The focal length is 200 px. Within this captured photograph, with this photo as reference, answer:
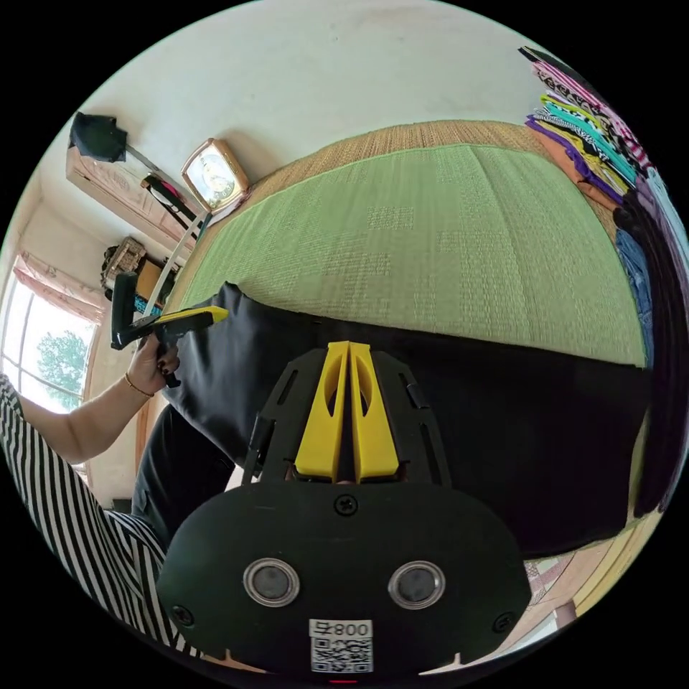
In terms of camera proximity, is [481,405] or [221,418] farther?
[221,418]

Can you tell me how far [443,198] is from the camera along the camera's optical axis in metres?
0.26

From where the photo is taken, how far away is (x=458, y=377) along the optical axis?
0.18 m

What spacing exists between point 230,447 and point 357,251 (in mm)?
353

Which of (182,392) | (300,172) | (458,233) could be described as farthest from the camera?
(300,172)

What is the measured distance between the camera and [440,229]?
24.4 cm

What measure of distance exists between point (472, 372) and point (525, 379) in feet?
0.19

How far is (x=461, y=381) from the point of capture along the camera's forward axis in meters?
0.18

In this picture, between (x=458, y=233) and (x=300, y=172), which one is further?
(x=300, y=172)

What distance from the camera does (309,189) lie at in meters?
0.44

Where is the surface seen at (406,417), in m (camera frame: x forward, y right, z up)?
(0.076, 0.023, -0.027)

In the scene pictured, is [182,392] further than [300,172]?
No

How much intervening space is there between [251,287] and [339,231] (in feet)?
0.71

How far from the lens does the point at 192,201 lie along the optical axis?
75.3cm

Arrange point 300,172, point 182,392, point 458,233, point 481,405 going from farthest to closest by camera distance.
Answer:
point 300,172 → point 182,392 → point 458,233 → point 481,405

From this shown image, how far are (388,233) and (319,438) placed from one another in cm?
30.7

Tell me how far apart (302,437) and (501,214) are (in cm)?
36.6

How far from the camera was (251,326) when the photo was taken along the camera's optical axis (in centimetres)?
31.4

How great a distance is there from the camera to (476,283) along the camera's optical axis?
0.664 feet

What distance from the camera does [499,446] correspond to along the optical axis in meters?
0.14

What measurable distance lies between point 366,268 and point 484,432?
0.817 feet

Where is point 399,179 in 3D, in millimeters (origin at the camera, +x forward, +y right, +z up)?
(315, 103, 344)

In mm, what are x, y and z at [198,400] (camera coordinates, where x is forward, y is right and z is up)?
(331, -300, -102)
